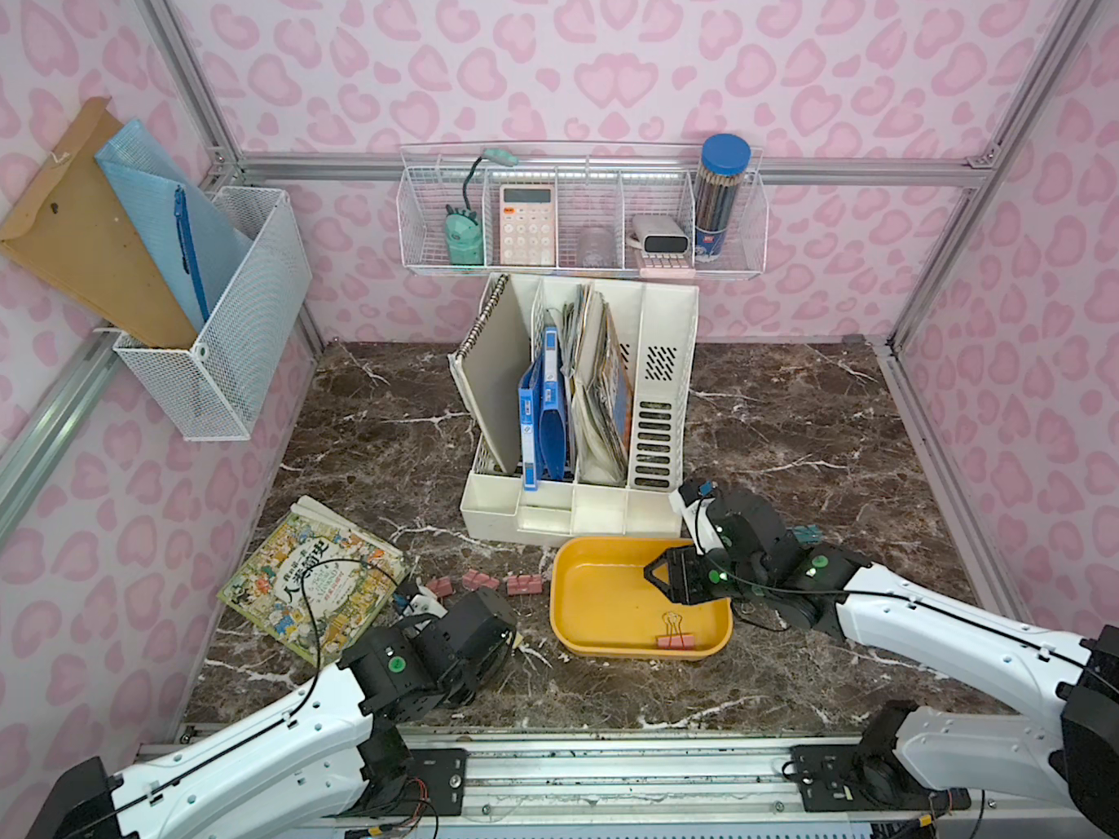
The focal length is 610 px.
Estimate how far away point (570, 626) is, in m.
0.87
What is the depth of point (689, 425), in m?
1.10
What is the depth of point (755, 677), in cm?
82.8
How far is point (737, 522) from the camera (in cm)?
64.0
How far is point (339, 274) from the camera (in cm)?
115.1
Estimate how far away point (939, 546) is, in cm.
94.7
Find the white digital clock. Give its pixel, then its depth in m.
(658, 238), 0.886 m
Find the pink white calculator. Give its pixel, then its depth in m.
(526, 222), 0.968 m
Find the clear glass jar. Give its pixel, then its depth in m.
(595, 246), 0.972 m
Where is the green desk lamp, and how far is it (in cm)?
(464, 233), 92.4 cm
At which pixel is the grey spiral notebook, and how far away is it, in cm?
(488, 359), 83.0 cm
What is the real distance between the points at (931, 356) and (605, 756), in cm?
94.3
